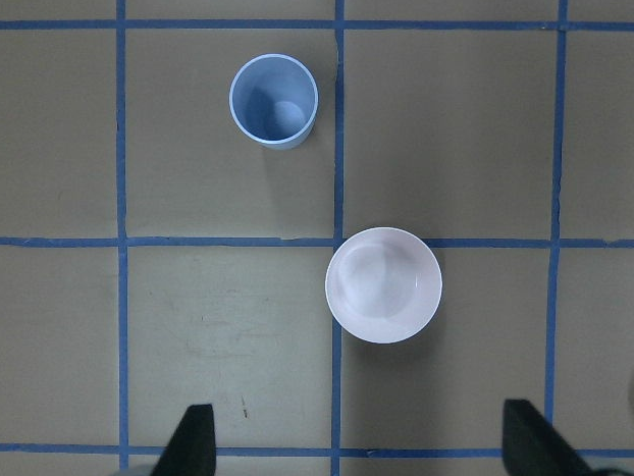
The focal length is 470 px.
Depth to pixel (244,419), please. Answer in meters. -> 0.534 meters
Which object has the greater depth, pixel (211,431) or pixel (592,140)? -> pixel (592,140)
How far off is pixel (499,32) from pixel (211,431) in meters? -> 0.524 meters
